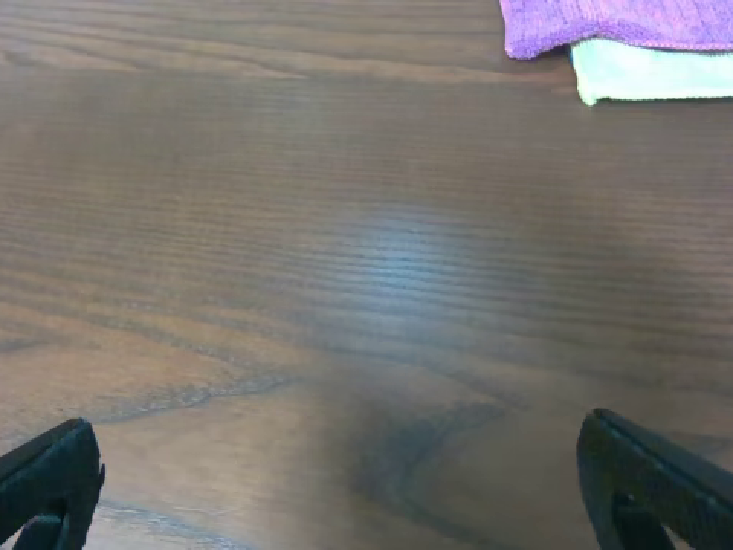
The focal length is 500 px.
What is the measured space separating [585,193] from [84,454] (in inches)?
9.12

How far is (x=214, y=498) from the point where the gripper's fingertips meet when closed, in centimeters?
10.4

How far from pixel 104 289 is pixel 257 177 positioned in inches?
3.60

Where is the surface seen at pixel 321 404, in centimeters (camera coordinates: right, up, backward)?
(-1.8, -5.0, -19.3)

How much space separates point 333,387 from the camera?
0.644 ft

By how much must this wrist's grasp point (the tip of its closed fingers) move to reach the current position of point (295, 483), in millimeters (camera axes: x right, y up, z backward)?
(-18, -41, -84)

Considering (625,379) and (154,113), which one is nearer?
(625,379)

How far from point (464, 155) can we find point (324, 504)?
17.6 cm

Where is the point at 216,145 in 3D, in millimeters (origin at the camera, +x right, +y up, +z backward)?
(-82, 70, -262)

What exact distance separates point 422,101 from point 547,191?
0.085 meters

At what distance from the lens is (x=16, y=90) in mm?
288

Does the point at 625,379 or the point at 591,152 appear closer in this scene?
the point at 625,379

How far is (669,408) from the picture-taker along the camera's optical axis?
19.2 cm

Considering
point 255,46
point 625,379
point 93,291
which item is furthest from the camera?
point 255,46

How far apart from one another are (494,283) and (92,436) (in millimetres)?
169

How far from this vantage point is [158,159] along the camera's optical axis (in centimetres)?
25.7

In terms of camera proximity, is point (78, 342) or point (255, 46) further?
point (255, 46)

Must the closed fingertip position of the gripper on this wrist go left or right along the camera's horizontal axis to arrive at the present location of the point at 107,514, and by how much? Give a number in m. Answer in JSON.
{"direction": "left", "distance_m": 0.086}

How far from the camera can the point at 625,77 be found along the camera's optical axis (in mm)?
272

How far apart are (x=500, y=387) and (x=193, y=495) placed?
0.122m

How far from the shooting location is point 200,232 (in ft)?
0.767

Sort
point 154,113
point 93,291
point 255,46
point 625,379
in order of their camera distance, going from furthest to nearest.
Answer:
1. point 255,46
2. point 154,113
3. point 93,291
4. point 625,379

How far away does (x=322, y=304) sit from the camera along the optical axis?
0.215m

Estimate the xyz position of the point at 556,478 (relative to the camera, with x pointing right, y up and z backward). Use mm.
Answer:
(66, -72, -180)

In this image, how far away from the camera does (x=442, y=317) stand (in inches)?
8.33

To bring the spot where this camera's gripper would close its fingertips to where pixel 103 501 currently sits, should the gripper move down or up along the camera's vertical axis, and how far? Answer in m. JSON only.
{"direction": "down", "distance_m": 0.049}

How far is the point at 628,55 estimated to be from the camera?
274 mm
